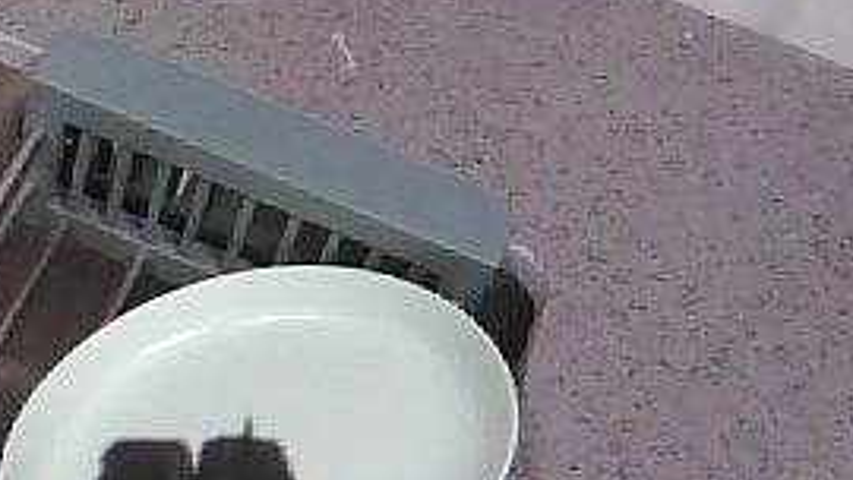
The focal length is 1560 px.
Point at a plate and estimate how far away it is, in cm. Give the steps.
Position in the image: (387, 399)
Opposite edges: (23, 408), (514, 453)
Apparent size = sqrt((514 - 23)^2 + (453 - 408)^2) = 493 px
Physical size ≈ 18.1 cm
Depth = focal length * physical size / apparent size = 1560 * 18.1 / 493 = 57.3 cm
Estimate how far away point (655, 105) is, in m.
0.651
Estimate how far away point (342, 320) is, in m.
0.594
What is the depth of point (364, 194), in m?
0.588
